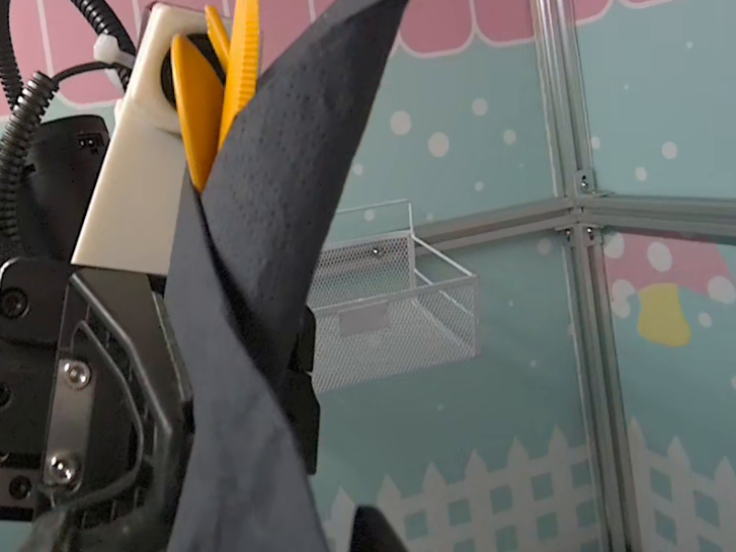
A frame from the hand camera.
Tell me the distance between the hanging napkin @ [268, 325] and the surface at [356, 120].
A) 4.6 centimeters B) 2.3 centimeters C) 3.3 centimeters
C
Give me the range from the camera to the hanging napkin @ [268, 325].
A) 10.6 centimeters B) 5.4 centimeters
A
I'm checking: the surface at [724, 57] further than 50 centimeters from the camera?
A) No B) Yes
B
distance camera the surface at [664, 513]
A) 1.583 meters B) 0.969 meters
B
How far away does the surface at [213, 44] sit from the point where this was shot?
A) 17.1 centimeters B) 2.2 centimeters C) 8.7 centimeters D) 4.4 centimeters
A
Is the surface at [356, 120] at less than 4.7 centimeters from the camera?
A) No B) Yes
A
